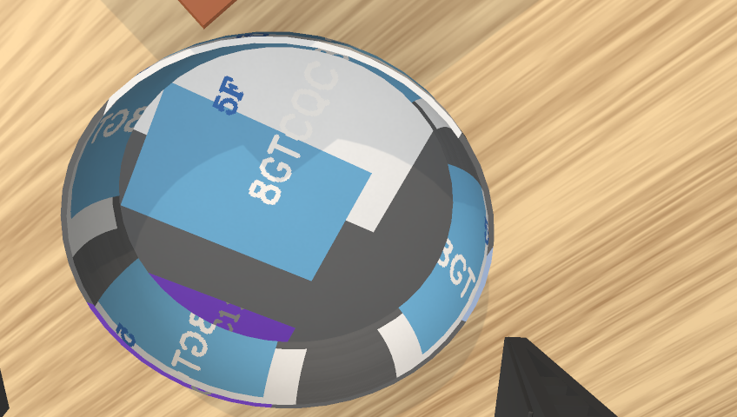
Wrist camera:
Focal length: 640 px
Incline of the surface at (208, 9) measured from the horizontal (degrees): 0
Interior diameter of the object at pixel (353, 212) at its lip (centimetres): 9
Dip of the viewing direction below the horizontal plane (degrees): 62
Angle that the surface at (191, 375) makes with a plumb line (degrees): 4
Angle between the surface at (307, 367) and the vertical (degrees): 20
